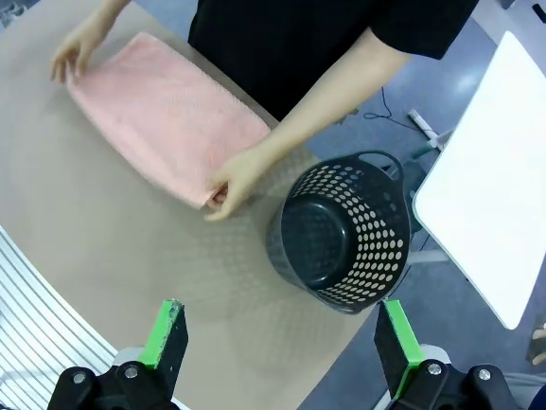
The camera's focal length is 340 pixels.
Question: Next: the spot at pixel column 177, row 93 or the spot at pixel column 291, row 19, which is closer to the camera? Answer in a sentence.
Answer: When the spot at pixel column 177, row 93 and the spot at pixel column 291, row 19 are compared by distance to the camera, the closer is the spot at pixel column 291, row 19.

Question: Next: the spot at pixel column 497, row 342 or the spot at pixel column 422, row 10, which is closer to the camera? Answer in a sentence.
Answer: When the spot at pixel column 497, row 342 and the spot at pixel column 422, row 10 are compared by distance to the camera, the closer is the spot at pixel column 422, row 10.

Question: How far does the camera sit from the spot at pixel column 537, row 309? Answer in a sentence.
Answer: The spot at pixel column 537, row 309 sits 2.06 m from the camera.

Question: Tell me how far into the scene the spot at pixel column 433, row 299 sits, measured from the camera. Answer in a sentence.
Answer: Seen from the camera, the spot at pixel column 433, row 299 lies at a depth of 1.80 m.

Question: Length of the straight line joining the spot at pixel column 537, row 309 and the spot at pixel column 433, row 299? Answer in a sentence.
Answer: Going straight from the spot at pixel column 537, row 309 to the spot at pixel column 433, row 299 covers 1.23 m.

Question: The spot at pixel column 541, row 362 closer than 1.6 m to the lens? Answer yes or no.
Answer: No

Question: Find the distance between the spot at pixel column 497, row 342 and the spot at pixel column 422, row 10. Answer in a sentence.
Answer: The spot at pixel column 497, row 342 and the spot at pixel column 422, row 10 are 2.33 m apart.

